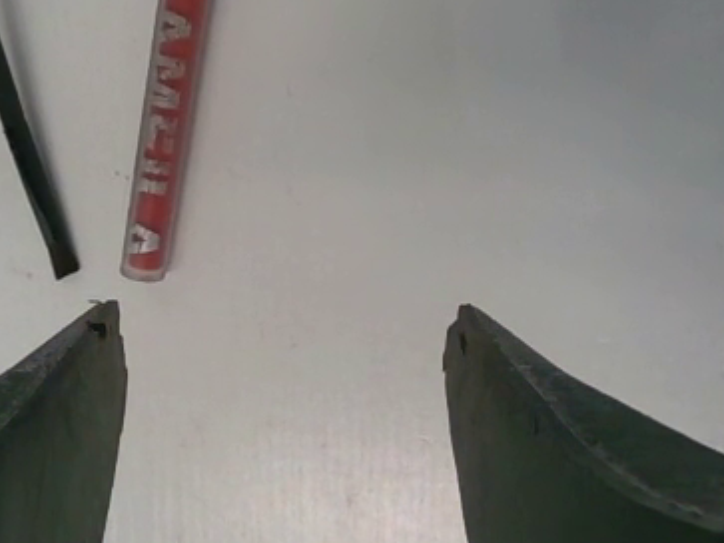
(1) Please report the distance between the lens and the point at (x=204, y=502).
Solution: The depth is 25.4 centimetres.
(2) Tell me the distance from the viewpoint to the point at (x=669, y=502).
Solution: Depth: 7.3 centimetres.
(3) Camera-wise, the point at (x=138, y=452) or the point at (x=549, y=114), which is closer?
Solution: The point at (x=549, y=114).
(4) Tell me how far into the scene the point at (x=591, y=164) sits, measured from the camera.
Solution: Around 19.4 centimetres.
